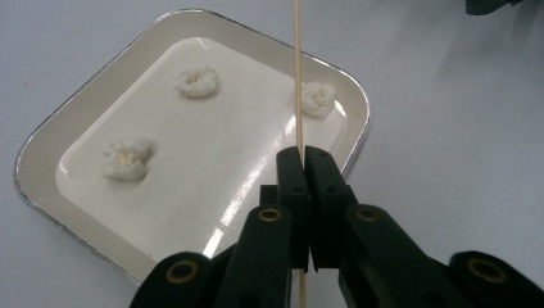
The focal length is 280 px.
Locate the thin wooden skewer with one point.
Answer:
(298,77)

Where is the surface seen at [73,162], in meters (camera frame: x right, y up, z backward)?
(-0.113, -0.005, -0.157)

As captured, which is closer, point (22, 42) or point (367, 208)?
point (367, 208)

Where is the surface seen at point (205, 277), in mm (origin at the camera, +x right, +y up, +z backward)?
(-13, -24, -55)

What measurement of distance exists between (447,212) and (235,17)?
0.193 meters

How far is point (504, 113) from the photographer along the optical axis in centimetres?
17.8

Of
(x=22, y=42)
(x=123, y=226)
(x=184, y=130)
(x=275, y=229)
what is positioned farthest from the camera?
(x=22, y=42)

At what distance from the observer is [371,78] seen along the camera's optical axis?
7.41 inches

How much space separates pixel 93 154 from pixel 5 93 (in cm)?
8.1

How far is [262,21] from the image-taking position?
0.688 feet

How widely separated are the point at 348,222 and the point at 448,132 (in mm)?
141

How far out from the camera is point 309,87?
0.168 m

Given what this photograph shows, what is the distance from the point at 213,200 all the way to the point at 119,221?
0.049m

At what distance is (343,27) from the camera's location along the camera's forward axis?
20.8 centimetres

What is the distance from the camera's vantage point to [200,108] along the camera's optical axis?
17.3 centimetres

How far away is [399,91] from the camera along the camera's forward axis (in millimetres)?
184

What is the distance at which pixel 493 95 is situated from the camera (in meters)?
0.184

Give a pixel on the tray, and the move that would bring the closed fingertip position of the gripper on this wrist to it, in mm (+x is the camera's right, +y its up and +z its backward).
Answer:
(44, 137), offset (-132, 16, -34)

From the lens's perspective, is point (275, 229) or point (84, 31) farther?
point (84, 31)
